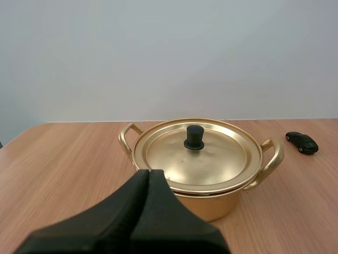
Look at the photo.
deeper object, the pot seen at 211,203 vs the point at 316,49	the point at 316,49
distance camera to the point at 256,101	48 cm
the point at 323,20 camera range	39 cm
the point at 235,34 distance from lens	41 cm
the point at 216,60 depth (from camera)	43 cm
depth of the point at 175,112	49 cm
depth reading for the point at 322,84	46 cm
